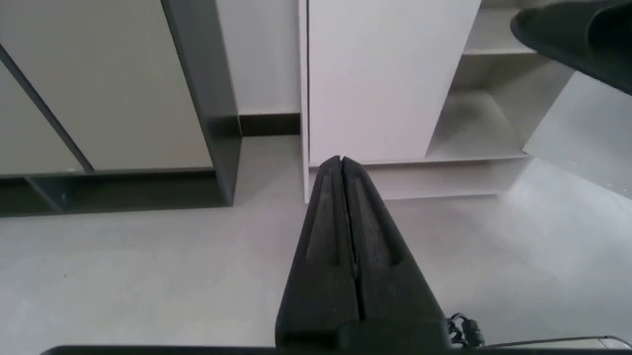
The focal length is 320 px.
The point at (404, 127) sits 23 in from the camera.
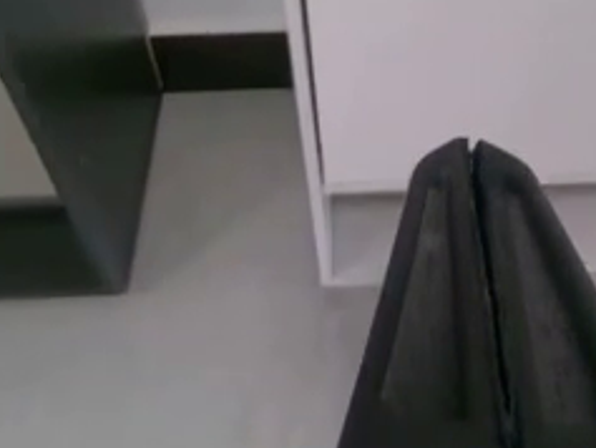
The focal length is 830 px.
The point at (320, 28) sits 19 in from the camera.
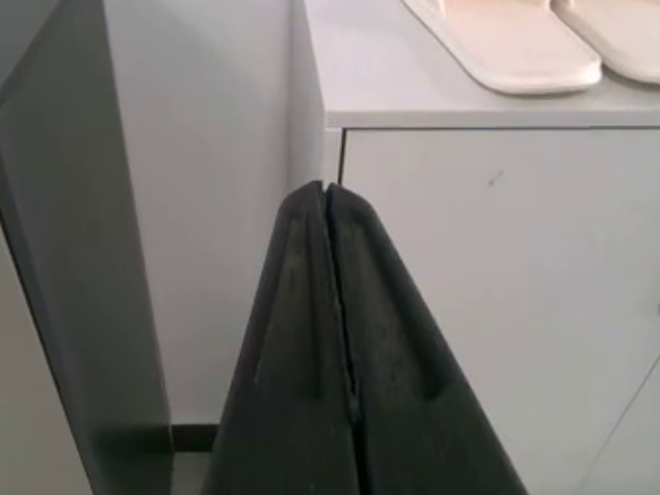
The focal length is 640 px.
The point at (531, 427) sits 20 in from the camera.
